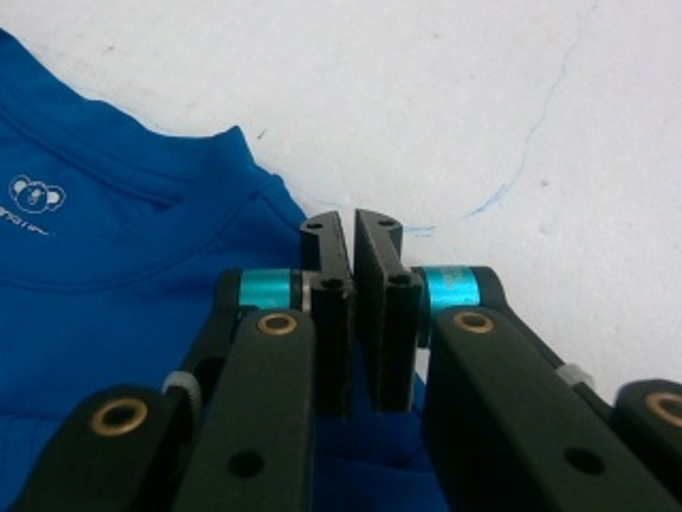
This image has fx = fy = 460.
distance from the spot at (563, 210) to the collar at (62, 201)? Roughly is fine. 6 inches
distance from the spot at (339, 363) to the spot at (623, 197)? Roughly is fine. 4 inches
distance from the spot at (152, 440) to the spot at (408, 135)? Roughly is fine. 5 inches
distance from the spot at (536, 99) to the spot at (139, 246)? Roughly is fine. 5 inches
At what distance from the camera does the collar at (62, 201) appear? Roughly is fine. 5 inches
From the camera, how far is the spot at (563, 210)? Roughly is fine. 5 inches
